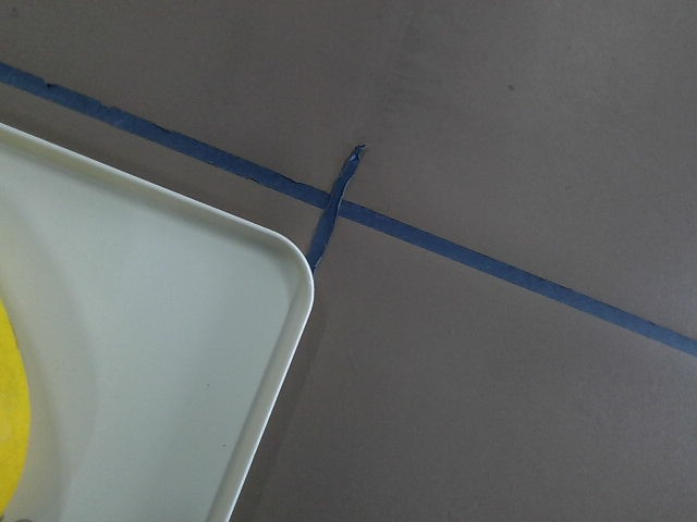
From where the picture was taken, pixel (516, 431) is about 0.306 m away.
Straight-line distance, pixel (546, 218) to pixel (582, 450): 0.146 m.
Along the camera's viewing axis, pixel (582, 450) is 0.313 m out.
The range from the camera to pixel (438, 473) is 0.297 m.
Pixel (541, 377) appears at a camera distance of 0.311 m.
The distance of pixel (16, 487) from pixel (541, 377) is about 0.296 m.
